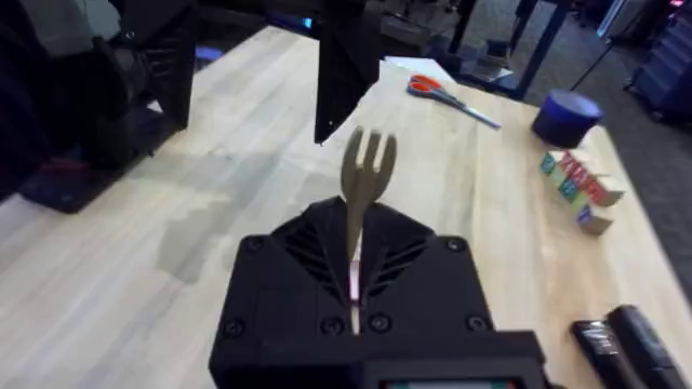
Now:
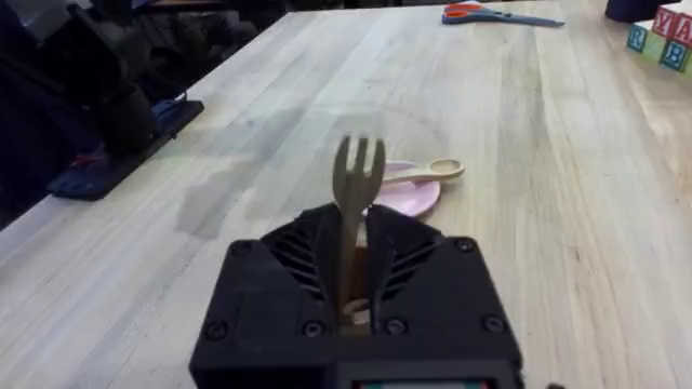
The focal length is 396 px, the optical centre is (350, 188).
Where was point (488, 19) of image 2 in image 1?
[444, 101]
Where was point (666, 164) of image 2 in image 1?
[543, 286]
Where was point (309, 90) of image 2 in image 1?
[285, 134]
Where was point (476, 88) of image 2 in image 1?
[425, 175]
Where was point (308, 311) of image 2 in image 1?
on the gripper
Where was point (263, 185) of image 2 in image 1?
[240, 234]
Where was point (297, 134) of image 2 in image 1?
[272, 184]
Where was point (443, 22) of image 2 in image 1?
[408, 91]
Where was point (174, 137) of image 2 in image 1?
[152, 155]
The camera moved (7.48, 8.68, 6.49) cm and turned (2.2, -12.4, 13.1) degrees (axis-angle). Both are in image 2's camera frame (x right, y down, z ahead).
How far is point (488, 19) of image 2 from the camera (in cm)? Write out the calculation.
Match in image 1: (444, 101)
Lens distortion: small
With the camera's turn undone = (444, 101) rotated by (-2.2, 12.4, -13.1) degrees = (516, 81)
Shift in y = 81 - 19 = 62 px
Pixels from centre = 81 - 188 = -107 px
Depth = (focal length · move down - pixels from centre · move ahead) / shift = (396 · 8.68 - (-107) · 6.49) / 62 = (3437.28 - (-694.43)) / 62 = 4131.71 / 62 = 66.6 cm
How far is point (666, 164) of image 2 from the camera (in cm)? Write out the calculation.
Match in image 1: (543, 286)
Lens distortion: small
With the camera's turn undone = (543, 286) rotated by (-2.2, 12.4, -13.1) degrees = (689, 254)
Shift in y = 254 - 164 = 90 px
Pixels from centre = 254 - 188 = 66 px
Depth = (focal length · move down - pixels from centre · move ahead) / shift = (396 · 8.68 - 66 · 6.49) / 90 = (3437.28 - 428.34) / 90 = 3008.94 / 90 = 33.4 cm
